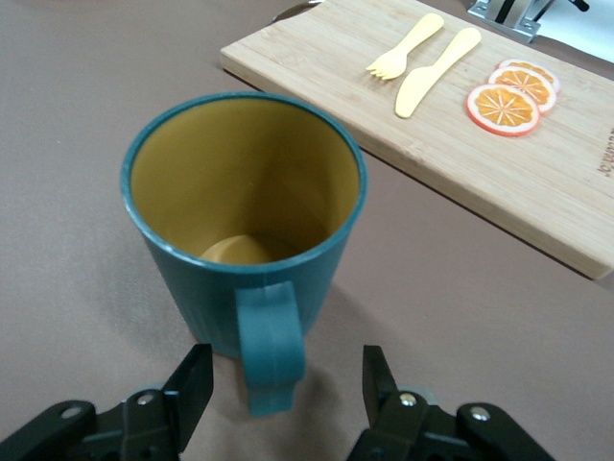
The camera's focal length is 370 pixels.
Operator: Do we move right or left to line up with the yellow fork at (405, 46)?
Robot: right
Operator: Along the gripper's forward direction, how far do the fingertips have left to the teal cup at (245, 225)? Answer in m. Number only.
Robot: 0.06
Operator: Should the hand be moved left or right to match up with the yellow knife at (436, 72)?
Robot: right
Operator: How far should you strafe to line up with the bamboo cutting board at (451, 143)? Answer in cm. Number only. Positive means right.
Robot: +11
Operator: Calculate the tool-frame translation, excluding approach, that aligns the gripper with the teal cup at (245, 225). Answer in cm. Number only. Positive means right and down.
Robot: (-3, -6)
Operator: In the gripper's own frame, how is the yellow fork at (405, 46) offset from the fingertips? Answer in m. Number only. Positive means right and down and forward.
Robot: (+0.10, -0.22, +0.19)
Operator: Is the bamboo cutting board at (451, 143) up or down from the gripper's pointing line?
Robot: up
